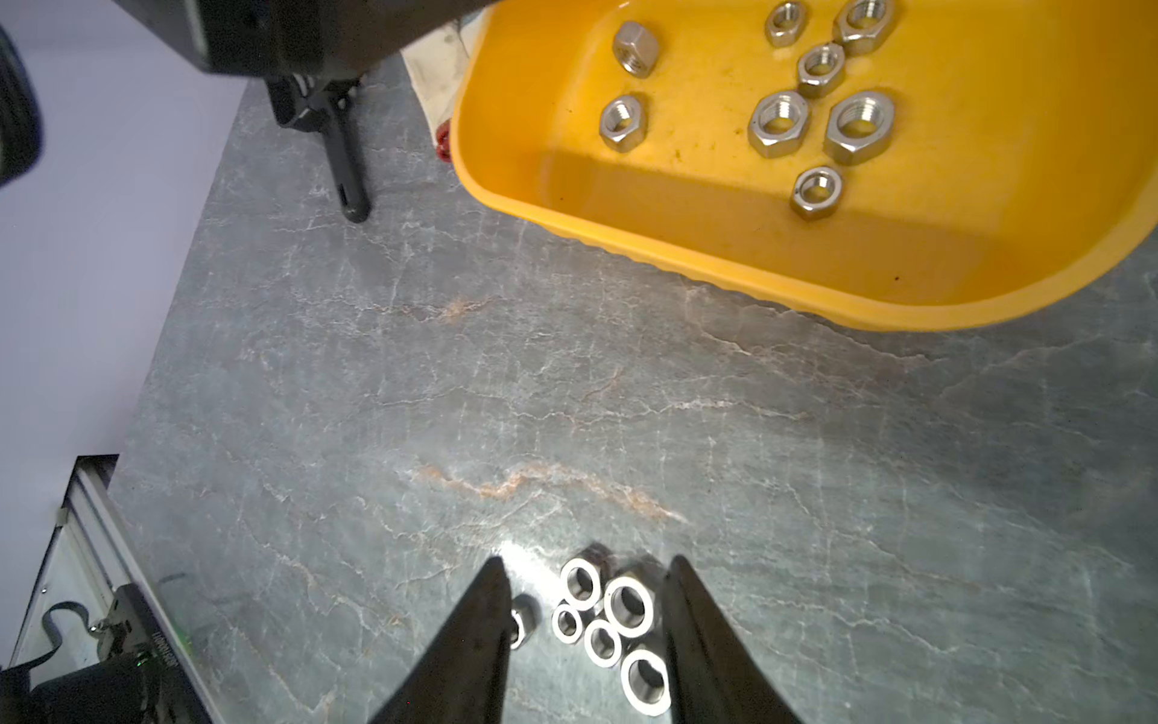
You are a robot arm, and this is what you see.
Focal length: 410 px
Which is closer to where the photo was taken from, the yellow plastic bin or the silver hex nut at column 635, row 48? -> the yellow plastic bin
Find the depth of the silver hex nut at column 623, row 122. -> 22.9 cm
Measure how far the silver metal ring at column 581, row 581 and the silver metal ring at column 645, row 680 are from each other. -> 4.7 cm
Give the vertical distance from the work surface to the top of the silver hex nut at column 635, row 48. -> 2.1 cm
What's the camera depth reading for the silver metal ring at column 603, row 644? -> 19.7 cm
